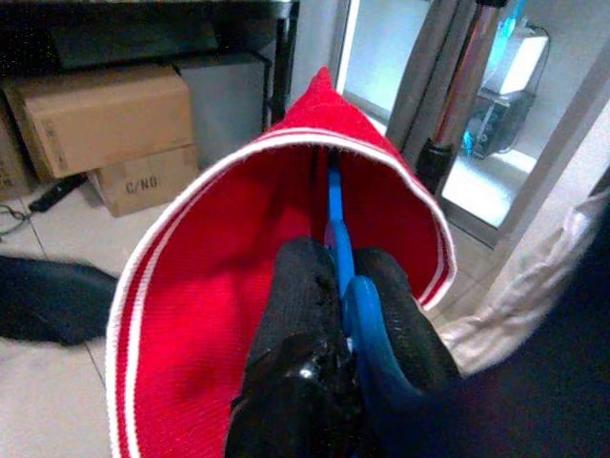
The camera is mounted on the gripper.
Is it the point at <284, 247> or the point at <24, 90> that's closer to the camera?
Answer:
The point at <284, 247> sits closer.
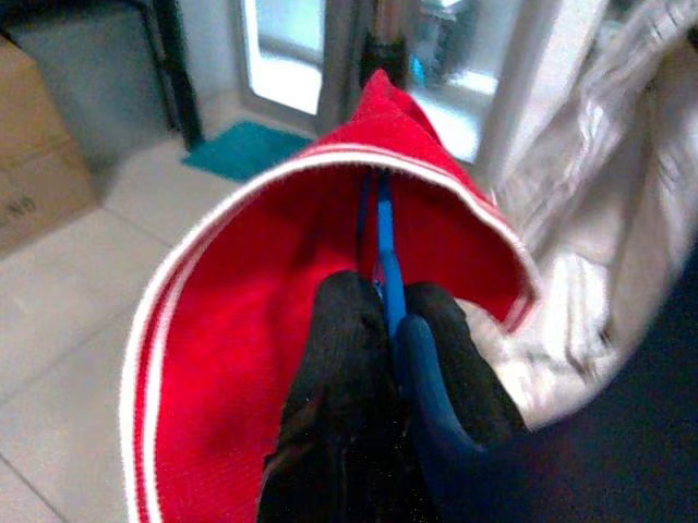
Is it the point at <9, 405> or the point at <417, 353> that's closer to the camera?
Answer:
The point at <417, 353> sits closer.
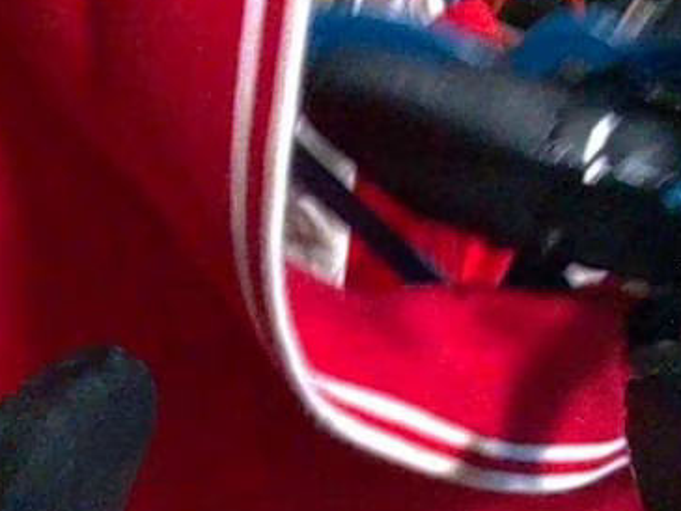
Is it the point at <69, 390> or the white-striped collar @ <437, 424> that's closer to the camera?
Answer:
The point at <69, 390> sits closer.
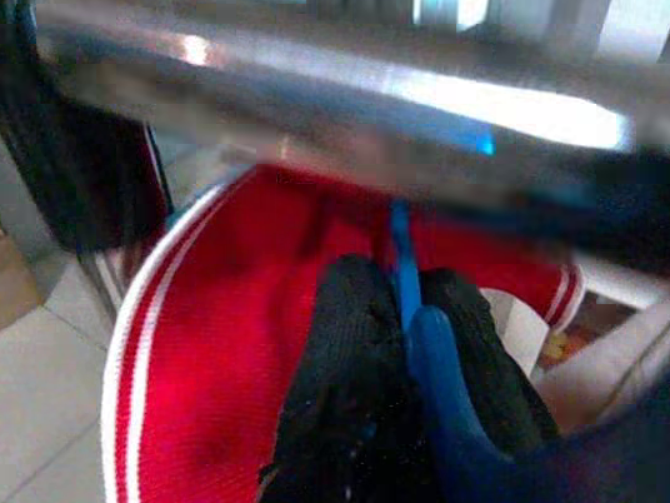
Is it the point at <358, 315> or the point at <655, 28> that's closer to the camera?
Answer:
The point at <358, 315> sits closer.
